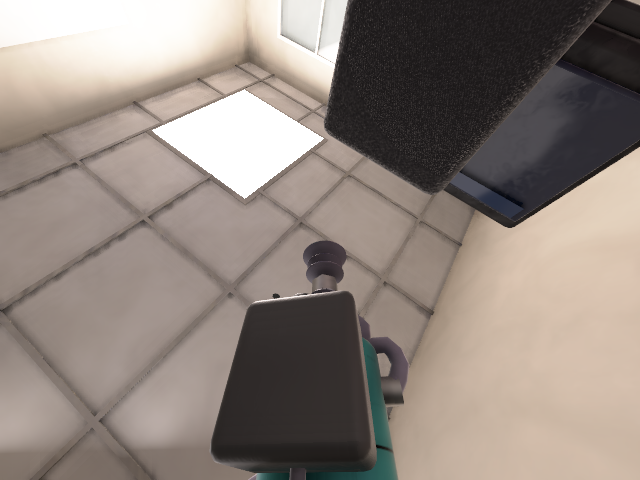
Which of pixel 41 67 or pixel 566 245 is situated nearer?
pixel 566 245

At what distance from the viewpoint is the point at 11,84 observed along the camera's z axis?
5.744ft

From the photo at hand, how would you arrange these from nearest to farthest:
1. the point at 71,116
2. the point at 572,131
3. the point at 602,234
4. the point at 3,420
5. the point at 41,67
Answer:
the point at 572,131, the point at 602,234, the point at 3,420, the point at 41,67, the point at 71,116

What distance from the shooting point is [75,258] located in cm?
157.1

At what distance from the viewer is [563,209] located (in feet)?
3.983

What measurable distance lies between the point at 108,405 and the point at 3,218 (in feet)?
5.102

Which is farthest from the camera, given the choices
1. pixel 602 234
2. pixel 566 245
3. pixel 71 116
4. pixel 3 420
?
pixel 71 116

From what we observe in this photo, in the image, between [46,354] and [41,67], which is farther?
[41,67]

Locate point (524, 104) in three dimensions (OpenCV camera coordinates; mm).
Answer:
(534, -354, 616)

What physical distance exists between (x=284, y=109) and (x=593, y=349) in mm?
3144

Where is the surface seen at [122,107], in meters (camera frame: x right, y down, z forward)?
(-2.005, -1.345, 2.397)

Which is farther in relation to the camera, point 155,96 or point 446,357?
point 155,96

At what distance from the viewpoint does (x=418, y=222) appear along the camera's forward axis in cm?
226.6

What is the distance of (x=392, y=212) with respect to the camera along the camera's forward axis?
7.573ft

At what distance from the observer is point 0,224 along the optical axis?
5.325 feet

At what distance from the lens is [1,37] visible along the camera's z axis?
5.194 feet

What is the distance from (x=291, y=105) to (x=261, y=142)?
0.858m

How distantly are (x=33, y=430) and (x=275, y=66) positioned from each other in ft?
12.627

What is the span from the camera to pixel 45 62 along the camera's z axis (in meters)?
1.821

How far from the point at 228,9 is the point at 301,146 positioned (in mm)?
1823

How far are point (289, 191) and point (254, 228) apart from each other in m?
0.517

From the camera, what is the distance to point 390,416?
4.685 feet

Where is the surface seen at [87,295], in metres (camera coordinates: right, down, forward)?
(-1.472, 0.351, 1.495)
